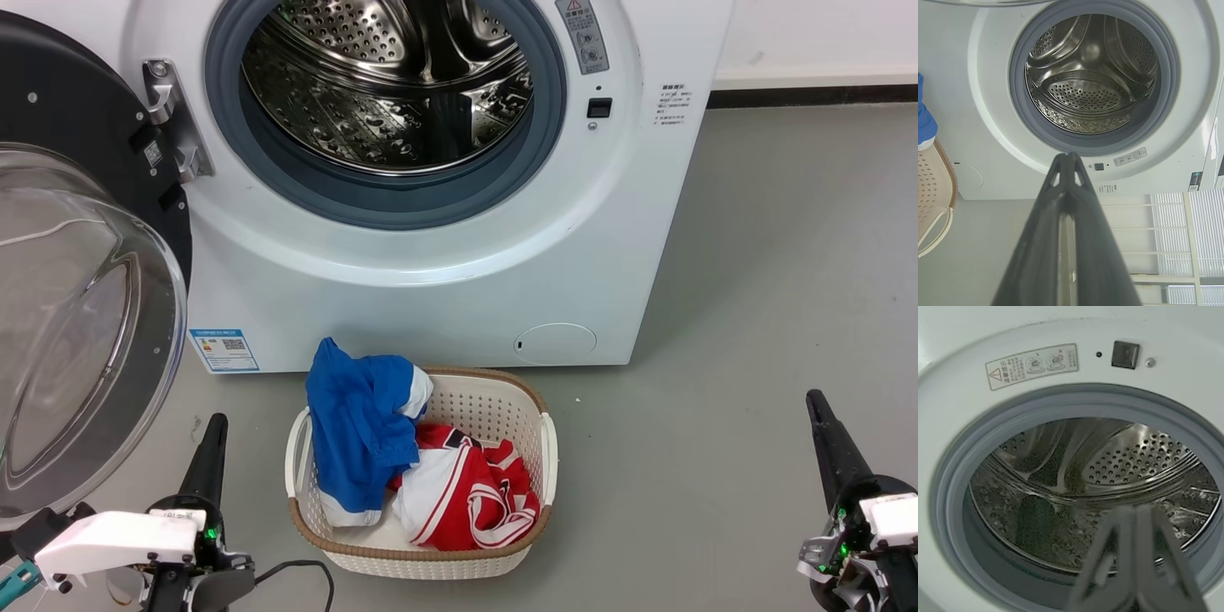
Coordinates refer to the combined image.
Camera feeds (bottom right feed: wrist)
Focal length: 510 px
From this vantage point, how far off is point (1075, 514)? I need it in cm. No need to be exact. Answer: 100 centimeters
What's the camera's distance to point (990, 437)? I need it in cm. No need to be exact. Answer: 50 centimeters
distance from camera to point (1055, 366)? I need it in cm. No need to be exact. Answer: 46 centimeters
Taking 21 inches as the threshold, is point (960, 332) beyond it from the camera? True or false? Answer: false
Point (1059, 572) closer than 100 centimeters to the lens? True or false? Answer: true
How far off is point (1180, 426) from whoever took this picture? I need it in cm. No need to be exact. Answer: 48 centimeters
